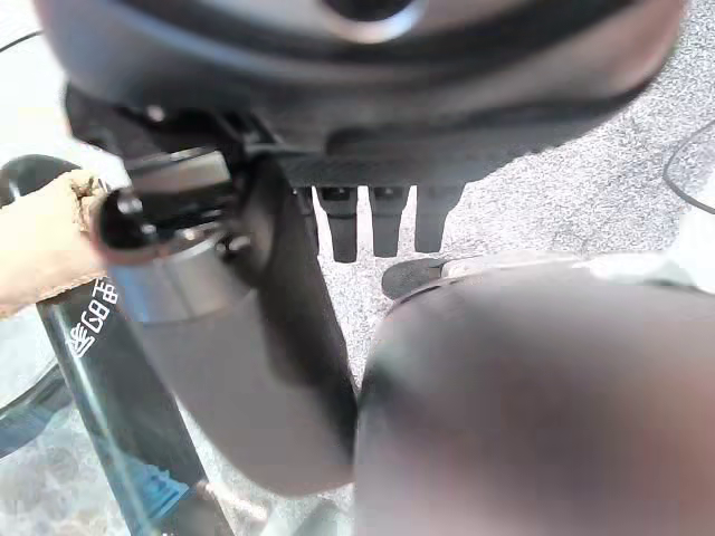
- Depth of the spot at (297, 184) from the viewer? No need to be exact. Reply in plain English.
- In this image, the depth of the spot at (297, 184) is roughly 0.08 meters.
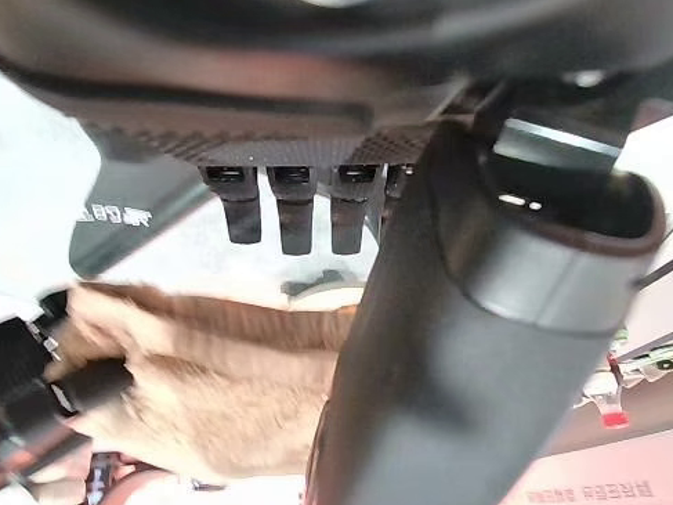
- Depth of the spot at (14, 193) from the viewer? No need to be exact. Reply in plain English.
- In this image, the depth of the spot at (14, 193) is roughly 0.41 meters.
